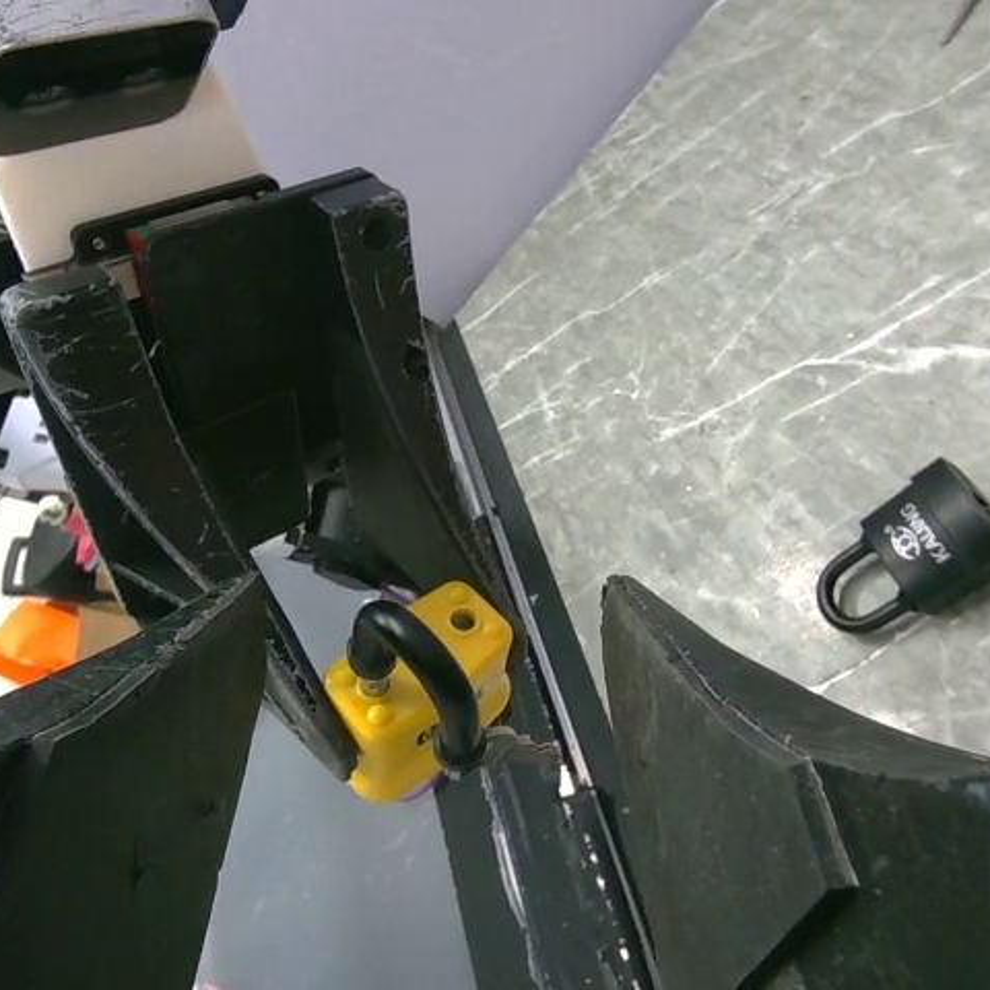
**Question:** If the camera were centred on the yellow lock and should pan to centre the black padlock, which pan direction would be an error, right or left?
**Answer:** left

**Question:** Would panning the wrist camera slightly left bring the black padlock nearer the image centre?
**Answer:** no

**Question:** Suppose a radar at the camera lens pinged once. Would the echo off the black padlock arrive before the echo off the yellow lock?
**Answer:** no

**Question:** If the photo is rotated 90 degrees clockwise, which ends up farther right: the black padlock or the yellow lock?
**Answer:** the black padlock

